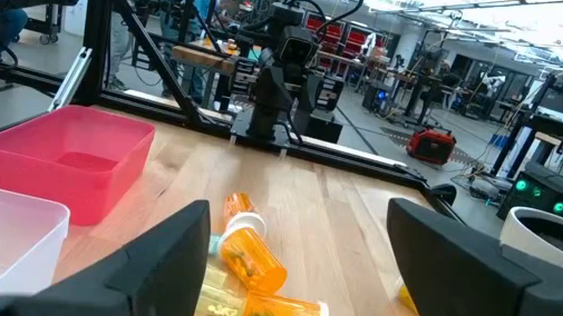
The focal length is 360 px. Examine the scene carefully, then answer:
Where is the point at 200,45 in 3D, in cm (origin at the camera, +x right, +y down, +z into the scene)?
(-58.8, -81.4, 255.9)

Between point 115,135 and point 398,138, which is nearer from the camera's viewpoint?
point 115,135

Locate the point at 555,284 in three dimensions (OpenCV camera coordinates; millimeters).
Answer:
(45, 21, 60)

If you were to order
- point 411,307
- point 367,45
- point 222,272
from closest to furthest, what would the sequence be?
point 222,272 < point 411,307 < point 367,45

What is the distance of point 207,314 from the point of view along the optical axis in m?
0.311

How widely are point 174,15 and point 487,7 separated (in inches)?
177.53

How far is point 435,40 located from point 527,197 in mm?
2956

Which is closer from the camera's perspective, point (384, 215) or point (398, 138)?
point (384, 215)

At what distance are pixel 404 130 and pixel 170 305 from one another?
533.8cm

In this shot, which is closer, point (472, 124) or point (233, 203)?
point (233, 203)

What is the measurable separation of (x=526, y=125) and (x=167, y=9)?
3.613m

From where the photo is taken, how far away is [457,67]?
17.373 ft

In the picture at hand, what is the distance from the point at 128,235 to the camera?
1.234 feet

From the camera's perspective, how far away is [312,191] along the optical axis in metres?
0.631

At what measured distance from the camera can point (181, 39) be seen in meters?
2.521

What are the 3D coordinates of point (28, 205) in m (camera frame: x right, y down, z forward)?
(-0.204, 0.038, 0.282)

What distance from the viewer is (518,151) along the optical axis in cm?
396.3

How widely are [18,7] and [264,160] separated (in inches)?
24.30

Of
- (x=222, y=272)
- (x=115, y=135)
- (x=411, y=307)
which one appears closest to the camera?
(x=222, y=272)

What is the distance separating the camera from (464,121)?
539.9 cm

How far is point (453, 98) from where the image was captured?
535.0cm

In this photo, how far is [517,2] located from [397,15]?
5.041 feet

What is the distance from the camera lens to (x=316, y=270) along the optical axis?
16.35 inches
